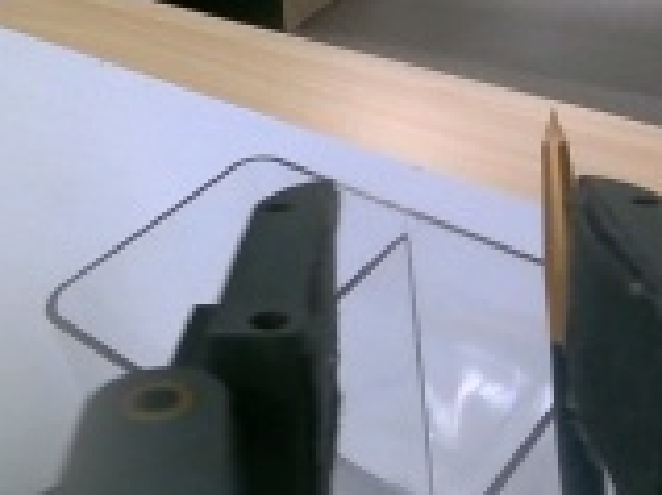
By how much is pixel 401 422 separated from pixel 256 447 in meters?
0.136

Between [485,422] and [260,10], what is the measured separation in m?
1.323

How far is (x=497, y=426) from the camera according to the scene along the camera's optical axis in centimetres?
20.5

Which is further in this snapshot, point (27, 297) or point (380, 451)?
point (27, 297)

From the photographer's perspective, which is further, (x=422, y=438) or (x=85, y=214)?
(x=85, y=214)

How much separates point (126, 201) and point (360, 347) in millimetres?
211

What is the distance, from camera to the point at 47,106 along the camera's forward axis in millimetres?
447

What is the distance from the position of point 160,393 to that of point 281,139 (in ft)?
1.077

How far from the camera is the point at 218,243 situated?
0.656ft

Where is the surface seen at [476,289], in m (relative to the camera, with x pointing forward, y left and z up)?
(0.180, -0.029, -0.008)

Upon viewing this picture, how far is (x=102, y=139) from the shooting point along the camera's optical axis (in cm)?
41.7

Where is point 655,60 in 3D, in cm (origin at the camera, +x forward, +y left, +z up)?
(166.8, -61.7, 35.6)

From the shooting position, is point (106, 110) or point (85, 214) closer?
point (85, 214)

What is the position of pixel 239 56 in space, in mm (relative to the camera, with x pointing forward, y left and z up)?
(512, 51, 109)

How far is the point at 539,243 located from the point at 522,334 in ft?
0.473

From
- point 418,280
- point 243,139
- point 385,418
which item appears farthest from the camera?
point 243,139

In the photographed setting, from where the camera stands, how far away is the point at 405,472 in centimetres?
22.0

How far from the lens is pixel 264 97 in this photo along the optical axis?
471mm

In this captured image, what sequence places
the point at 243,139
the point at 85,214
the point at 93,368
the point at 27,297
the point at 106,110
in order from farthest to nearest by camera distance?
the point at 106,110 → the point at 243,139 → the point at 85,214 → the point at 27,297 → the point at 93,368

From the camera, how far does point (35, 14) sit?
597mm

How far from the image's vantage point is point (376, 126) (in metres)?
0.435

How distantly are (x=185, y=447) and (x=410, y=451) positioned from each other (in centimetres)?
15.7

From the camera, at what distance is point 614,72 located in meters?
1.663
